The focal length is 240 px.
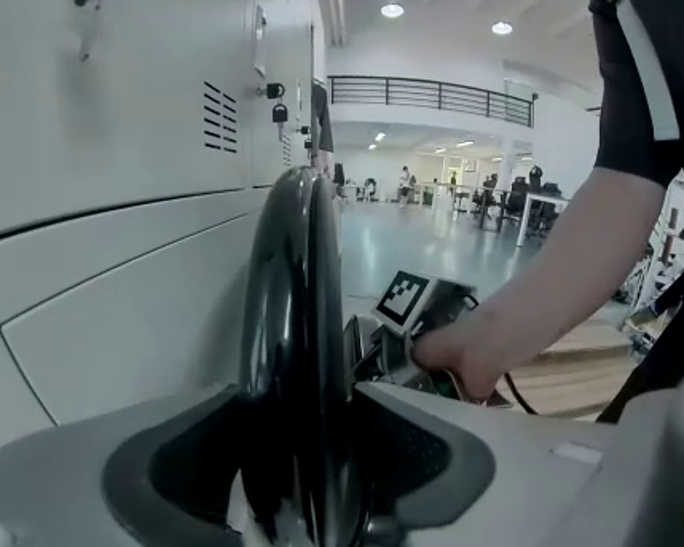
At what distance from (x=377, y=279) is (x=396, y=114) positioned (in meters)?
6.52

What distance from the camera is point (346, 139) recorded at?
264.67 inches

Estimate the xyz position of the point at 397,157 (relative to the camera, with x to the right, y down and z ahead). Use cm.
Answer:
(166.6, -329.6, 651.3)

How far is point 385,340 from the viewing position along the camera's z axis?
24.9 centimetres

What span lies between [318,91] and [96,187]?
1819mm

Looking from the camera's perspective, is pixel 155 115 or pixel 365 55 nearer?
pixel 155 115

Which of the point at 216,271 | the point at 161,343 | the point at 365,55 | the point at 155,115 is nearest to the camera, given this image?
the point at 155,115

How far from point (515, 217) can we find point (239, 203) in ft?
22.03

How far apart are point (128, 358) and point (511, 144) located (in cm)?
891.6

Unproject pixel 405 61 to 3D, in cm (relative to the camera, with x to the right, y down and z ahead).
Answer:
(207.0, -600.4, 554.6)

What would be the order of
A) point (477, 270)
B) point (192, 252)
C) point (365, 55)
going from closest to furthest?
point (192, 252), point (477, 270), point (365, 55)

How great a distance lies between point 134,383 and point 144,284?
0.06m

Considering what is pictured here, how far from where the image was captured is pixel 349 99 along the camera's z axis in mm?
6138

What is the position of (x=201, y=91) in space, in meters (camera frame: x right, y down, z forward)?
(-0.107, -0.148, 0.143)

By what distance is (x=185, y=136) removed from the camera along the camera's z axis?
0.446 feet

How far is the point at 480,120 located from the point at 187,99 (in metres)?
8.58

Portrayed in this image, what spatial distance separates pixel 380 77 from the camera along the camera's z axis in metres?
5.79

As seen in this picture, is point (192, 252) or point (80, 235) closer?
point (80, 235)

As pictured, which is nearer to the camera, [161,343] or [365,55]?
[161,343]

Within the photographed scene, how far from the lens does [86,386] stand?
70mm

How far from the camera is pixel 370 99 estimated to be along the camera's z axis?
612.8cm

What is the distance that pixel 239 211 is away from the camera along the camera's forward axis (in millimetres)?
252

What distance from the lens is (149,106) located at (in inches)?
3.72
